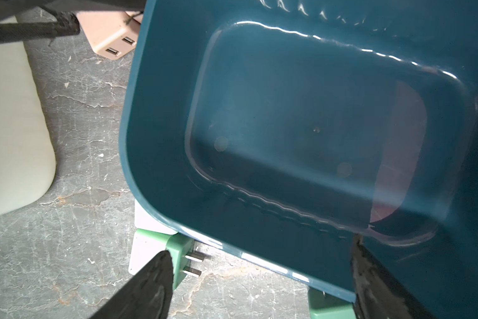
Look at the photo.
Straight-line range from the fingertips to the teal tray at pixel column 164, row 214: 2.8 in.
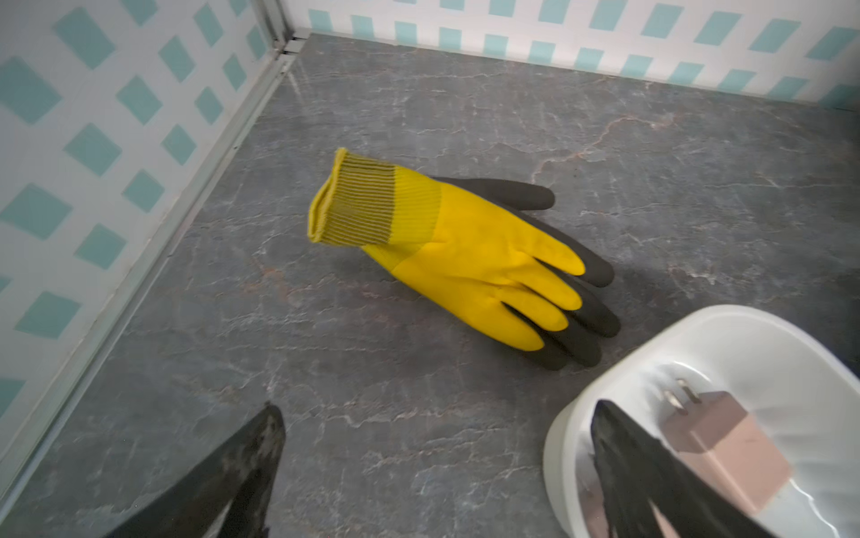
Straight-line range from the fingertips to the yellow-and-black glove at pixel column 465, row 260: 5.7 in.
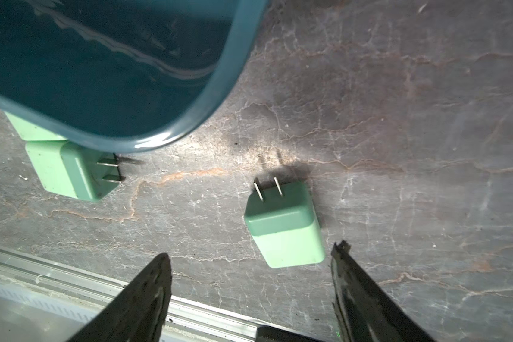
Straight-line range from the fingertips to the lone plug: 1.4 in.
